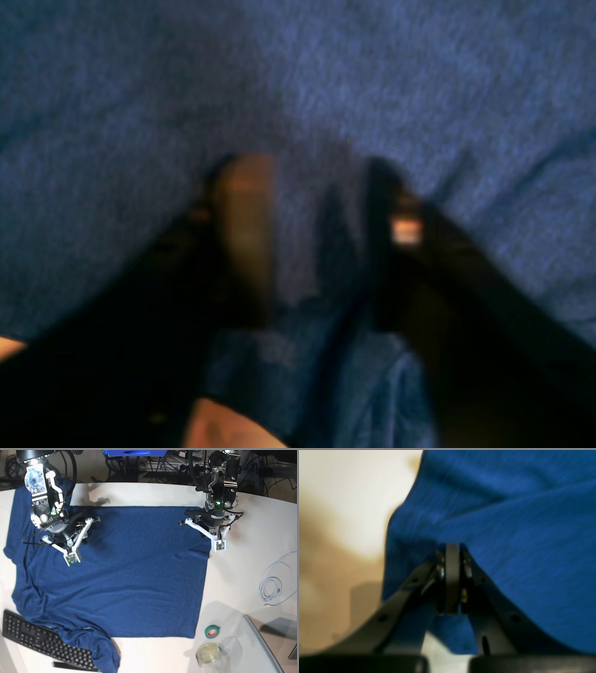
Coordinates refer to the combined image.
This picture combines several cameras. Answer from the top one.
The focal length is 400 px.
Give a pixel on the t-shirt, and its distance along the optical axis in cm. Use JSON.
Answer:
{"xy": [64, 102], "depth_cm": 12.2}

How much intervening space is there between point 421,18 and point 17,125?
0.127 meters

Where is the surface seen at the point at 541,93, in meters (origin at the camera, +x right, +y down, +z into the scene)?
(0.080, -0.043, 0.128)

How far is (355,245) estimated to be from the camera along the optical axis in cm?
13.3

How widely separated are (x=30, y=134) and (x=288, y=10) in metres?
0.086

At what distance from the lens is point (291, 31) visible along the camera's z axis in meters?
0.120

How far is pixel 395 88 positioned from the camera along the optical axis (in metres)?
0.124

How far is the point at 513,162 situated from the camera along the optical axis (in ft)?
0.427

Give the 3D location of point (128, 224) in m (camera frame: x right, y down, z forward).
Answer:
(-0.054, 0.000, 0.130)

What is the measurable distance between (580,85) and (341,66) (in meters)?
0.081

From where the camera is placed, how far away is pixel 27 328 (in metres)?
0.133

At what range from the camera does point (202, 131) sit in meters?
0.126

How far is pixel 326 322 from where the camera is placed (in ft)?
0.451

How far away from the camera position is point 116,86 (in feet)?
0.399

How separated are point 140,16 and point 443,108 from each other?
0.315 ft
